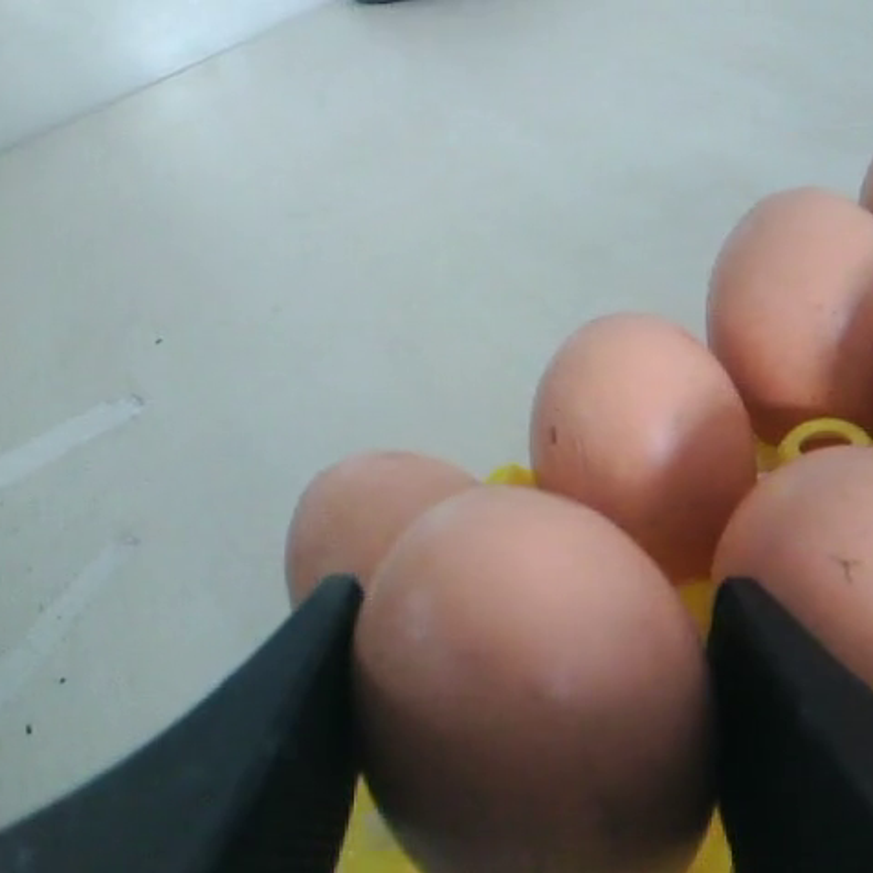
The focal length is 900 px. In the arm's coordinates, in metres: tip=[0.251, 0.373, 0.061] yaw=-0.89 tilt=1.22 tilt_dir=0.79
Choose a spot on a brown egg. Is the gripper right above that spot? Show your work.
Brown egg: pixel (532, 686)
Where the gripper would land: (541, 642)
Error right in the picture ≈ 0.005 m
Error up in the picture ≈ -0.021 m
Picture right, in the arm's axes = (cos(yaw), sin(yaw)) = (cos(-0.89), sin(-0.89)) = (0.629, -0.777)
Picture up, in the arm's axes = (-sin(yaw), cos(yaw)) = (0.777, 0.629)
Move = error right × picture right + error up × picture up = 0.005 × (0.629, -0.777) + (-0.021) × (0.777, 0.629) = (-0.013, -0.017) m
Target = tip + move = (0.251, 0.373) + (-0.013, -0.017) = (0.238, 0.356) m
Length of the move = √((-0.013)² + (-0.017)²) = 0.021 m
Lined up (within 0.02 m)? 0.021 ≥ 0.02, so no
